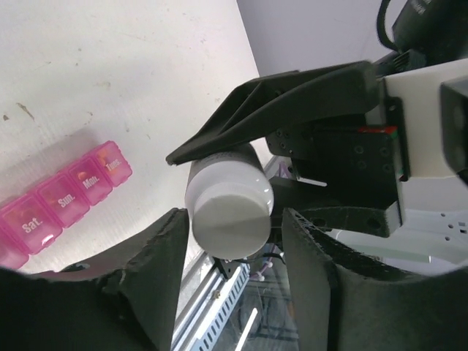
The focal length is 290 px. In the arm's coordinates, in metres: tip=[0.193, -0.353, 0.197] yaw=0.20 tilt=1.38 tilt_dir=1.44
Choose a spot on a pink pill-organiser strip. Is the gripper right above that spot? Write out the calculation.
Pink pill-organiser strip: at (34, 219)
Where the gripper would land: (234, 213)
Gap right in the picture: about -0.027 m
Gap up in the picture: about 0.006 m (as if seen from straight overhead; perspective puts the point's pixel below the landing spot)
Picture right, in the arm's axes = (cos(yaw), sin(yaw)) = (cos(0.20), sin(0.20)) = (0.980, 0.199)
Picture up, in the arm's axes = (-sin(yaw), cos(yaw)) = (-0.199, 0.980)
Move = gap right * picture right + gap up * picture up = -0.027 * (0.980, 0.199) + 0.006 * (-0.199, 0.980) = (-0.028, 0.001) m
Target = tip + move = (0.193, -0.353) + (-0.028, 0.001) = (0.165, -0.352) m
Length of the move = sqrt((-0.028)^2 + 0.001^2) = 0.028 m
Lined up (within 0.02 m)? 0.028 >= 0.02, so no
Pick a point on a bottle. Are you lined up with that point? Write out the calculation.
Bottle: at (229, 200)
Where the gripper would land: (234, 213)
Gap right in the picture: about -0.016 m
Gap up in the picture: about 0.002 m
Picture right, in the arm's axes = (cos(yaw), sin(yaw)) = (cos(0.20), sin(0.20)) = (0.980, 0.199)
Picture up, in the arm's axes = (-sin(yaw), cos(yaw)) = (-0.199, 0.980)
Move = gap right * picture right + gap up * picture up = -0.016 * (0.980, 0.199) + 0.002 * (-0.199, 0.980) = (-0.016, -0.001) m
Target = tip + move = (0.193, -0.353) + (-0.016, -0.001) = (0.177, -0.354) m
Length of the move = sqrt((-0.016)^2 + (-0.001)^2) = 0.016 m
Lined up (within 0.02 m)? 0.016 < 0.02, so yes
